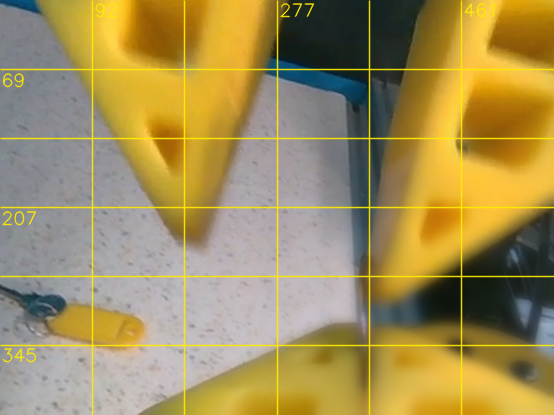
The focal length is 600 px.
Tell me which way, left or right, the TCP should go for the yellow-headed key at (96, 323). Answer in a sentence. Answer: From the hand's current position, the yellow-headed key at (96, 323) is to the left.
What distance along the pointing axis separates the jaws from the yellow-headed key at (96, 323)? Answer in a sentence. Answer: Ignoring sideways offset, the yellow-headed key at (96, 323) is ahead of the fingertips along the approach axis by 16.1 cm.
